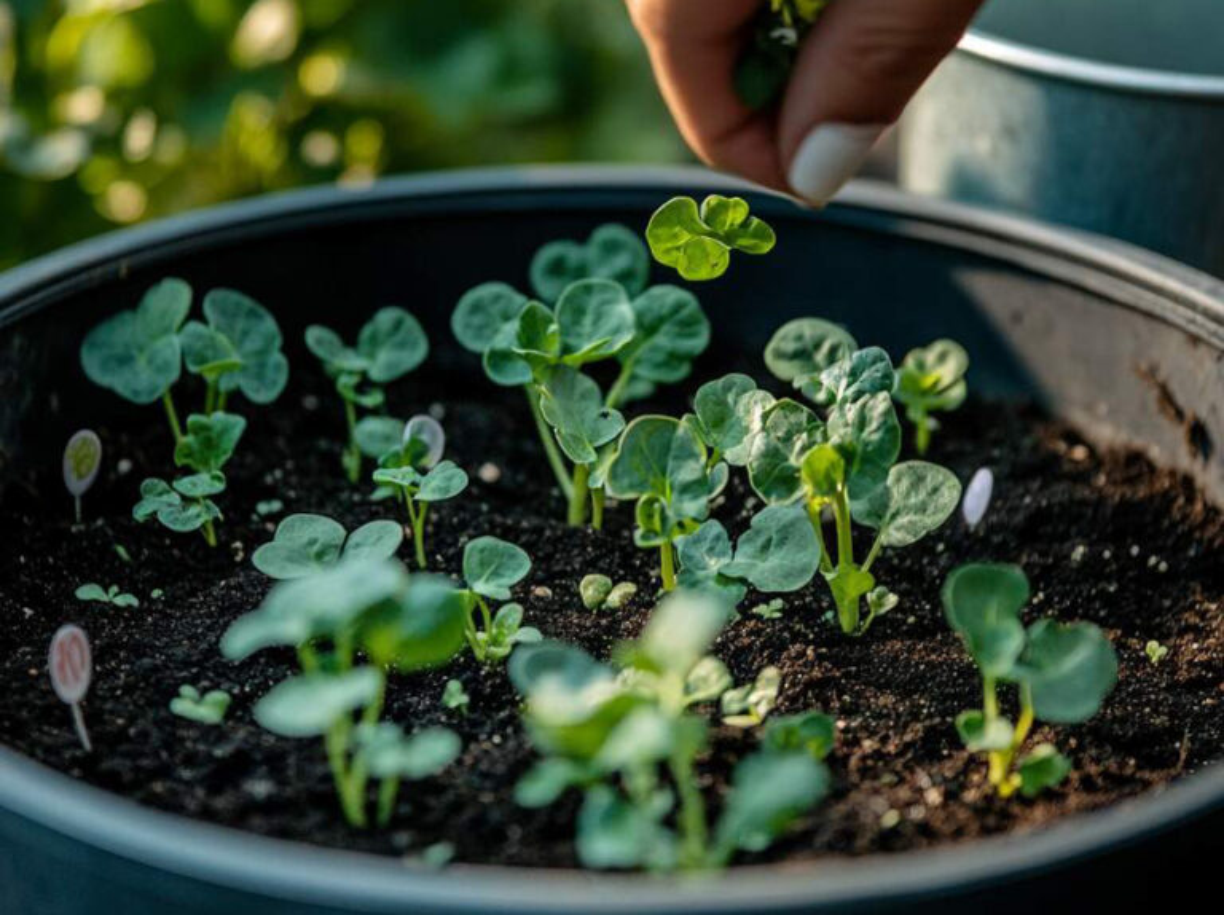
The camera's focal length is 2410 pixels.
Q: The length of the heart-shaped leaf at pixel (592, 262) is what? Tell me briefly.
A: Best guess, 26 millimetres.
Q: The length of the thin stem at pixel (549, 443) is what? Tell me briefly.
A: Best guess, 27 millimetres.
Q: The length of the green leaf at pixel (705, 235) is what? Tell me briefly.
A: Best guess, 25 millimetres.
